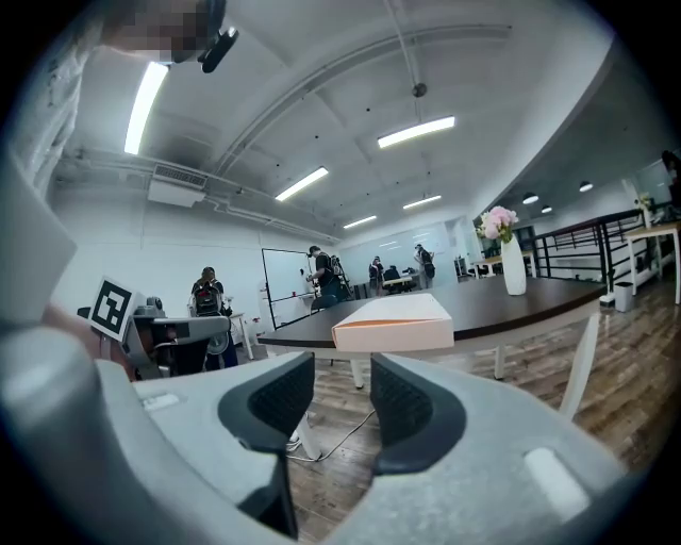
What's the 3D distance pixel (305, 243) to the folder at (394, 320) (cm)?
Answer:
The distance separating pixel (305, 243) and the folder at (394, 320) is roughly 559.6 cm.
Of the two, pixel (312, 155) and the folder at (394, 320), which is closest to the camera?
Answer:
Comparing pixel (312, 155) and the folder at (394, 320), the smaller distance from the camera belongs to the folder at (394, 320).
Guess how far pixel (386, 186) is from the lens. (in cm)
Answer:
Seen from the camera, pixel (386, 186) lies at a depth of 489.8 cm.
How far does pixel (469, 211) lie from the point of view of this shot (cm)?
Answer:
The camera sees pixel (469, 211) at a depth of 447.9 cm.
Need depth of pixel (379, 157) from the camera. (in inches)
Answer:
The z-distance from the camera to pixel (379, 157) is 134.3 in.
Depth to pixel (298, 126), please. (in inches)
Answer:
The camera sees pixel (298, 126) at a depth of 86.8 in.
